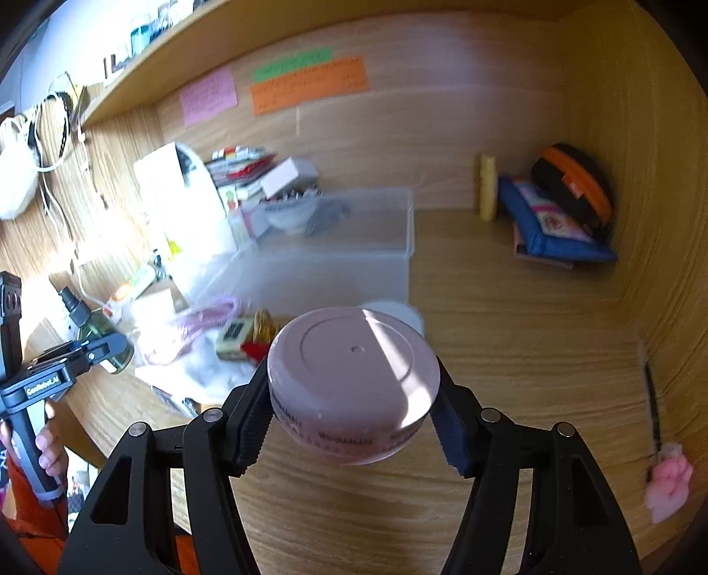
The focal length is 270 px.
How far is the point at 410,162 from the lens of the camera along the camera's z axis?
39.8cm

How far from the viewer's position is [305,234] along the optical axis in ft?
1.266

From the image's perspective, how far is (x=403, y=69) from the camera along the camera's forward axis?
30.0 centimetres

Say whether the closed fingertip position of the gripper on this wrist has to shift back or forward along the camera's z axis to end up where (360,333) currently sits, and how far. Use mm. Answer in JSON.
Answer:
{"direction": "back", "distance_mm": 29}

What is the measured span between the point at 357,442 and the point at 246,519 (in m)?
0.130

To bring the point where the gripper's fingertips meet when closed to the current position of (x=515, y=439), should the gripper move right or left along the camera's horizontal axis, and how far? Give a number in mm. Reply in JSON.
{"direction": "right", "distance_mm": 45}

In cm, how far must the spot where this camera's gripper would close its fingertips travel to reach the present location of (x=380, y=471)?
7.7

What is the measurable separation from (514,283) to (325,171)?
0.352 m

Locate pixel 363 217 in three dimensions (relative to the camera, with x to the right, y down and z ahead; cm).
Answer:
(1.8, -10.1, 34.9)

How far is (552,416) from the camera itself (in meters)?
0.141

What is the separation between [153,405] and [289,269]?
0.196m

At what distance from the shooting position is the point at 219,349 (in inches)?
6.96

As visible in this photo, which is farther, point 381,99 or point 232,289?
point 381,99

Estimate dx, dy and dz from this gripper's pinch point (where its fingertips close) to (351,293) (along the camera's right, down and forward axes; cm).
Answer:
(0.0, -3.7, 10.9)

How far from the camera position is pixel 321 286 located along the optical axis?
0.238 m

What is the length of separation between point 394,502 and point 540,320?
200mm

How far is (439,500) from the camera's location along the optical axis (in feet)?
0.396

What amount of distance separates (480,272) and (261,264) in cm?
23.0

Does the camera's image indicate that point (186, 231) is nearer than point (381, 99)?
No

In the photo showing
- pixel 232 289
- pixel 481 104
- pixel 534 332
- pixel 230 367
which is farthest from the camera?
pixel 481 104

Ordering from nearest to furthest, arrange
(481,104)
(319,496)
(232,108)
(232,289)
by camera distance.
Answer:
1. (319,496)
2. (232,289)
3. (481,104)
4. (232,108)

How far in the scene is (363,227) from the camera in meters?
0.359

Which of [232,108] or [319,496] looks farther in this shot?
[232,108]

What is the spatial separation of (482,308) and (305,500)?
0.718 feet

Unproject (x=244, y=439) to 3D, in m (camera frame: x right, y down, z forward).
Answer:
(-0.031, 0.042, 0.067)

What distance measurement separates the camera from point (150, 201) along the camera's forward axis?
1.193ft

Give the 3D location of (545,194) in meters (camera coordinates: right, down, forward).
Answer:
(0.252, -0.129, 0.269)
